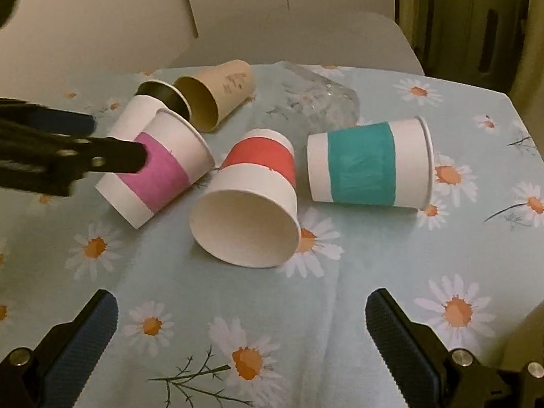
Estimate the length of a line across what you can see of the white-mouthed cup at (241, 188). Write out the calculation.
True size ≈ 9.3 cm
Edge pixels: (237, 142), (248, 266)
Apparent size = √((248 - 237)² + (266 - 142)²) = 124 px
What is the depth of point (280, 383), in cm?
16.9
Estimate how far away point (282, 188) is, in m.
0.194
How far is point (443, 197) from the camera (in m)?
0.230
